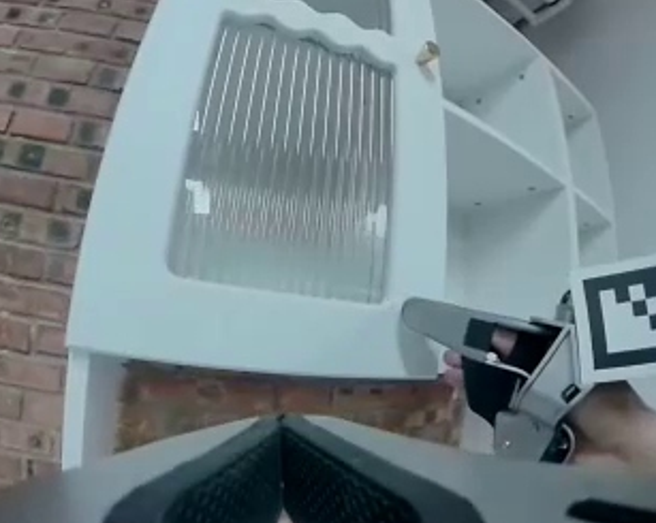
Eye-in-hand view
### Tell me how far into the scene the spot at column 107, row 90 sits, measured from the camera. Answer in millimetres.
440 mm or so.

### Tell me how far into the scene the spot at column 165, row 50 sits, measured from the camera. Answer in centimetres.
20.9 cm.

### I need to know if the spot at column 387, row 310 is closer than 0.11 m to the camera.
Nope.

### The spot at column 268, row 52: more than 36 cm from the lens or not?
Nope.

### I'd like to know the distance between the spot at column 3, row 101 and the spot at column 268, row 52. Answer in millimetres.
~509 mm

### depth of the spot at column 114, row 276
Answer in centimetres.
18.5 cm, roughly.

